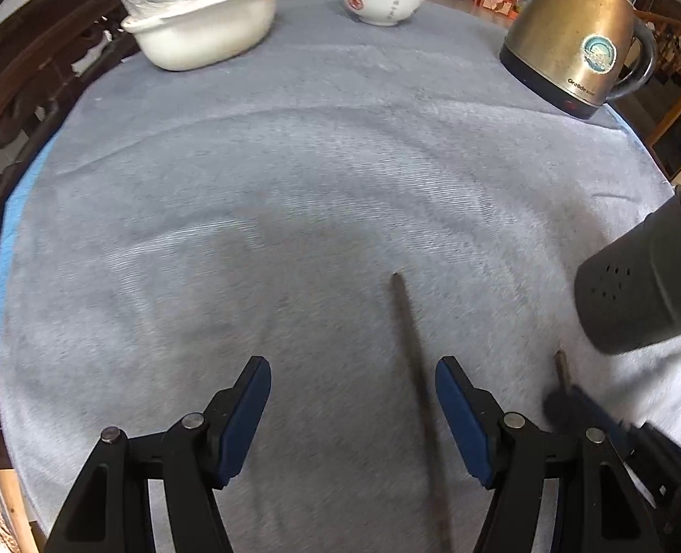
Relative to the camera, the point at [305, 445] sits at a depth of 12.1 cm.
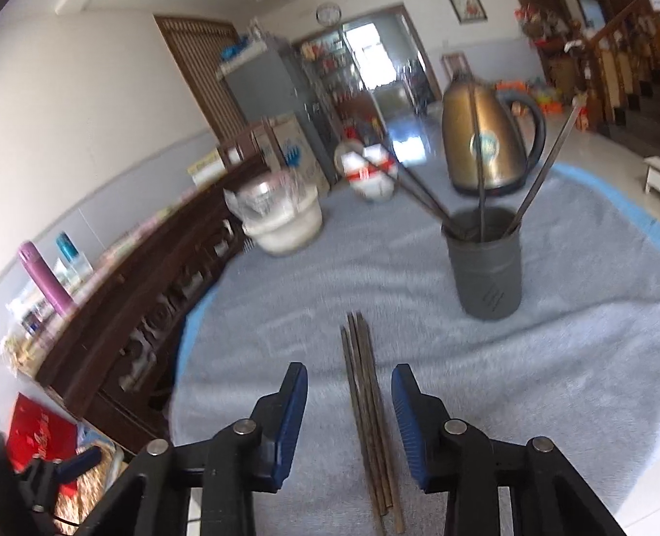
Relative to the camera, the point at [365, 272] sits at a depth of 45.1 cm.
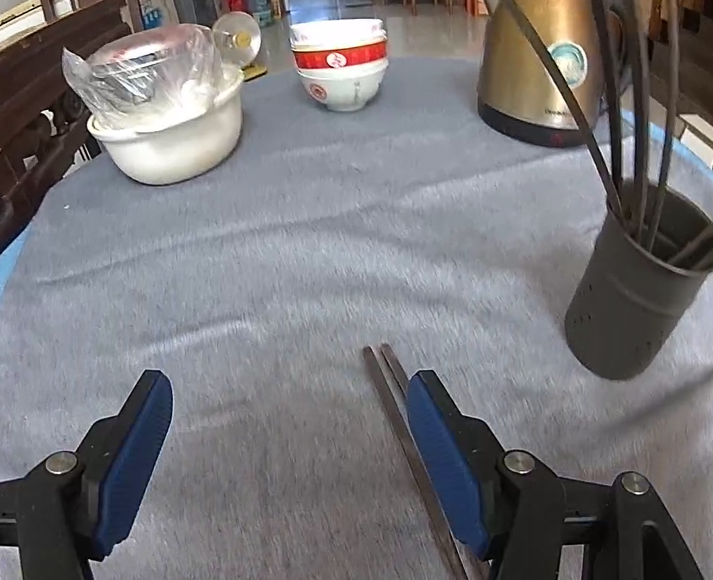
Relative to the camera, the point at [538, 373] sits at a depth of 24.9 cm.
